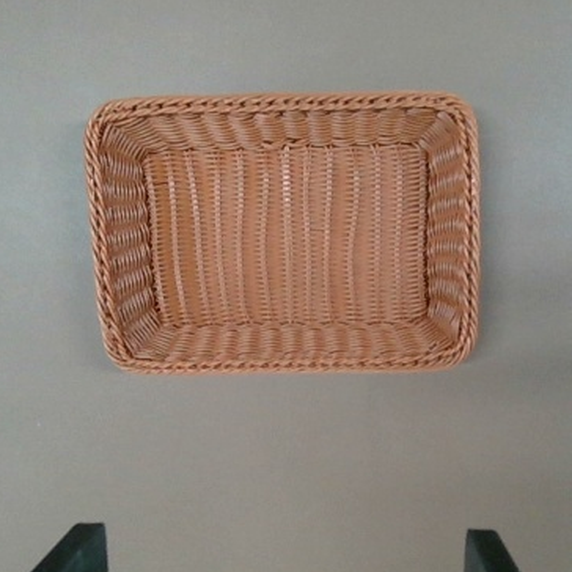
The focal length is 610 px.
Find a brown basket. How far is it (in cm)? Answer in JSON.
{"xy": [280, 231], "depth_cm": 60.1}
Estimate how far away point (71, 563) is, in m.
0.13
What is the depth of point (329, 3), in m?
0.57
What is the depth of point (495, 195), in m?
0.60
